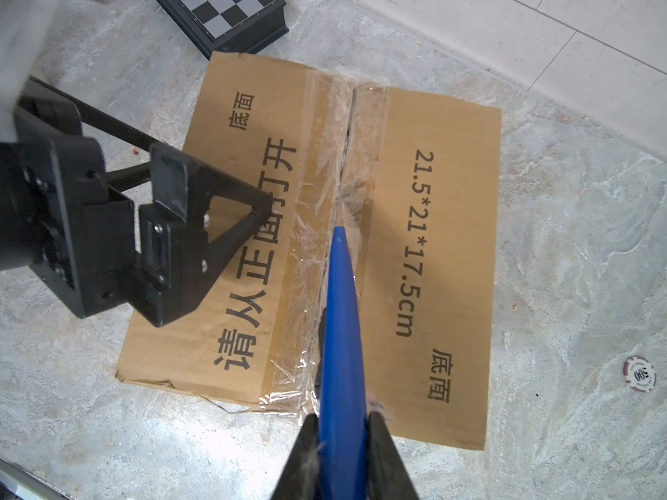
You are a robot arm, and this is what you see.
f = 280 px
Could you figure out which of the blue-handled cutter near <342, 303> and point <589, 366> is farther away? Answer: point <589, 366>
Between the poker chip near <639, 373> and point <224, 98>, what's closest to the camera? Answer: point <224, 98>
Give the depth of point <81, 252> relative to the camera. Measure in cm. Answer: 10.1 cm
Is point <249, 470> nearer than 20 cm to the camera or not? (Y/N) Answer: N
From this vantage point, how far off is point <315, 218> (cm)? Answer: 17.3 cm
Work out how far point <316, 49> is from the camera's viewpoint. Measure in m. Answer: 0.448 m
